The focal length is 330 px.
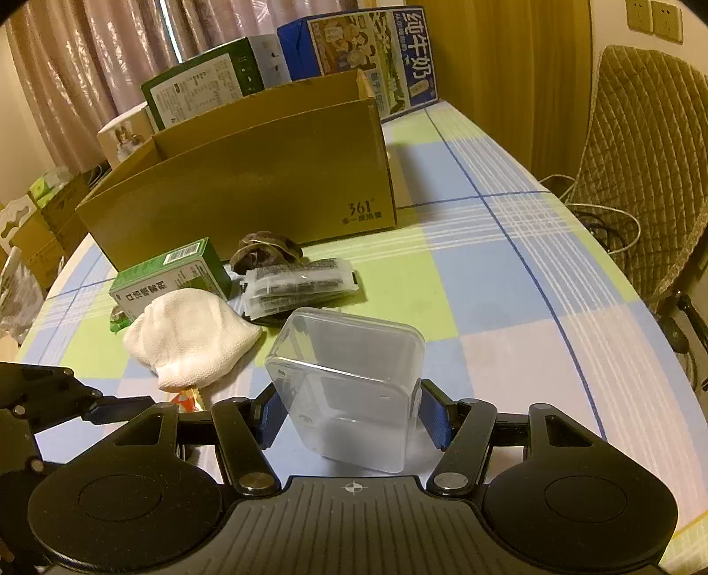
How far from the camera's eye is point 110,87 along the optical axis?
1010 mm

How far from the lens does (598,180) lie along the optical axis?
2.014 ft

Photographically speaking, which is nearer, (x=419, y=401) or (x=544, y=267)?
(x=419, y=401)

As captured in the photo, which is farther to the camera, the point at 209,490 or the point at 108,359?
the point at 108,359

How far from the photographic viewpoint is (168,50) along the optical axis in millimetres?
967

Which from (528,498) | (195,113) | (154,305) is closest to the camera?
(528,498)

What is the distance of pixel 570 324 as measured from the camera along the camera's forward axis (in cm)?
20.1

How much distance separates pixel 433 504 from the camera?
5.0 cm

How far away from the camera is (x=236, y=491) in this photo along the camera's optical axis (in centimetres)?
5.4

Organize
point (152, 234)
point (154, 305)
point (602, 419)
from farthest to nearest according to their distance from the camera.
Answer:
point (152, 234)
point (154, 305)
point (602, 419)

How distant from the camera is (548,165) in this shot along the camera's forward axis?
2.495 feet

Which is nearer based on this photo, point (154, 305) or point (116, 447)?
point (116, 447)

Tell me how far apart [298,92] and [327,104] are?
0.043 metres

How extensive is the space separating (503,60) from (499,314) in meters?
0.704

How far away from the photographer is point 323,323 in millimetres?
112

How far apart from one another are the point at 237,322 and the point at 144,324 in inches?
3.08

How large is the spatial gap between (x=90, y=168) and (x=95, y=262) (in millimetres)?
1589

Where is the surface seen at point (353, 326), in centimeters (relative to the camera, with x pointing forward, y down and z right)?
(11.0, 0.7, 0.0)

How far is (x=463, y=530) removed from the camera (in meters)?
0.043

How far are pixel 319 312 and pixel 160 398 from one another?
196mm

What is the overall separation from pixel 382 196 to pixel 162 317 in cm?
21.3

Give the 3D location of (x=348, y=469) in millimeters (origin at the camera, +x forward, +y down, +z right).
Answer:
(156, 84, -3)

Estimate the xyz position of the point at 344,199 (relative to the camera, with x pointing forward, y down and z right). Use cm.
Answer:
(28.7, -9.5, -0.8)
